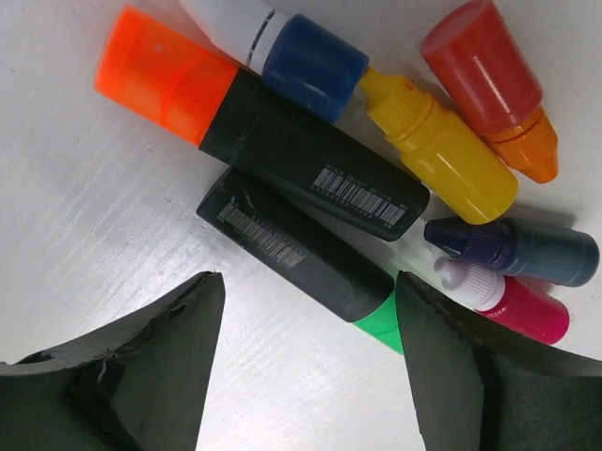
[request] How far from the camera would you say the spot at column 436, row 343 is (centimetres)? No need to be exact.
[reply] Its depth is about 10 cm.
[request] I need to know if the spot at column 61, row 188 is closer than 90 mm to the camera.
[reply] Nope.
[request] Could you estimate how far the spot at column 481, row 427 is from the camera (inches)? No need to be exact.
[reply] The spot at column 481, row 427 sits about 3 in away.
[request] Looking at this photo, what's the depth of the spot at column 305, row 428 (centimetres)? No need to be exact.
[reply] Close to 22 cm.
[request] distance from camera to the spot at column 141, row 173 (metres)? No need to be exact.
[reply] It's about 0.14 m away.
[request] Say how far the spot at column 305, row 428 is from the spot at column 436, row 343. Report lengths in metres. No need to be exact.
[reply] My estimate is 0.16 m.
